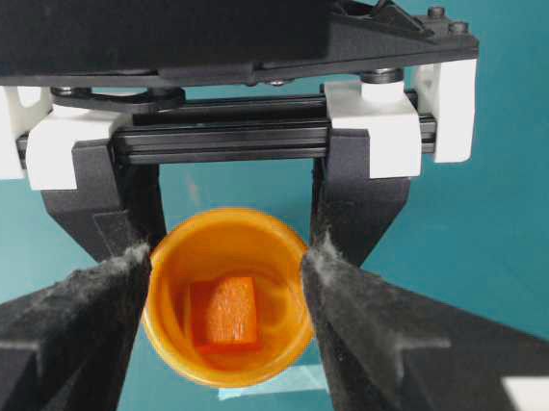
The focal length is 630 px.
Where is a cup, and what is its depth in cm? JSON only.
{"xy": [174, 290], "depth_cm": 16.8}
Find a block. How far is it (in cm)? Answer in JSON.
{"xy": [229, 310], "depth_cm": 16.9}
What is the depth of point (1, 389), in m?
0.079
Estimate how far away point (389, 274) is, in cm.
28.4
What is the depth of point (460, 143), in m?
0.144
